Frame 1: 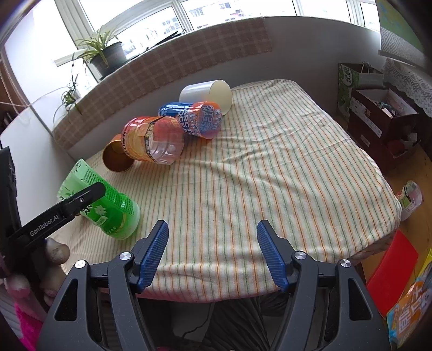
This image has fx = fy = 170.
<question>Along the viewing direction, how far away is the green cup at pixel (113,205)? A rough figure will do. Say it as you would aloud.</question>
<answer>eighteen centimetres</answer>
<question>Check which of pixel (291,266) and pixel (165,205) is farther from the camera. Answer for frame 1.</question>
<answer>pixel (165,205)</answer>
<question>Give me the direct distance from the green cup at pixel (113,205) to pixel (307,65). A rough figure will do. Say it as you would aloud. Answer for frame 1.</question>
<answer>sixty-eight centimetres</answer>
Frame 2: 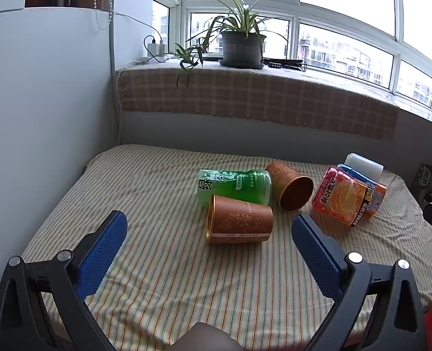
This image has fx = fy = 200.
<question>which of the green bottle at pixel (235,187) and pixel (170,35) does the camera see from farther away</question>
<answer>pixel (170,35)</answer>
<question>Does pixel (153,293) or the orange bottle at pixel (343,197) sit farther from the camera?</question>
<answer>the orange bottle at pixel (343,197)</answer>
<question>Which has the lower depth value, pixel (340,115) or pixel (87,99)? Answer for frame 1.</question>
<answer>pixel (87,99)</answer>
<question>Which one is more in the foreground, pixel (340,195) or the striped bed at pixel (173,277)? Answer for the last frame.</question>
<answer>the striped bed at pixel (173,277)</answer>
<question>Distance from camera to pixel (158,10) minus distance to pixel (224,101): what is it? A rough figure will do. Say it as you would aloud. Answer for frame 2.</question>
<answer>twenty-six centimetres</answer>
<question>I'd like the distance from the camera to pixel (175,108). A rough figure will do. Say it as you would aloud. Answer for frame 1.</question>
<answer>twenty-eight centimetres</answer>
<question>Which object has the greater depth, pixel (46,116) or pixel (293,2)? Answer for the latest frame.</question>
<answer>pixel (293,2)</answer>
